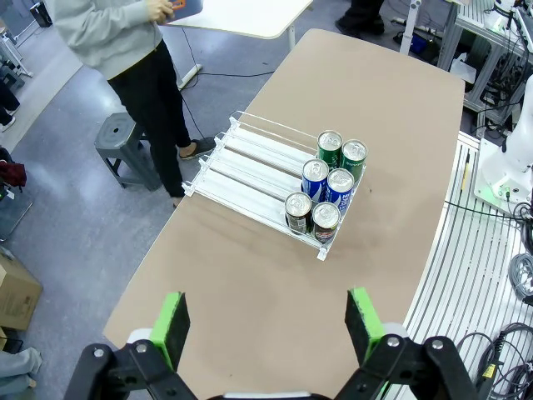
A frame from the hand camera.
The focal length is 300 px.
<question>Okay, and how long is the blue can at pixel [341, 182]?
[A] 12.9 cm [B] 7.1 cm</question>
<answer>B</answer>
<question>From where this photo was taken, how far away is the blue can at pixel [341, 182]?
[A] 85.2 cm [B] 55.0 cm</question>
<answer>B</answer>
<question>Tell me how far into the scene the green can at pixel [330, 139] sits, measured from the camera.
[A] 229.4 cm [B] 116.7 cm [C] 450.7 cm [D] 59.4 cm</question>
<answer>D</answer>
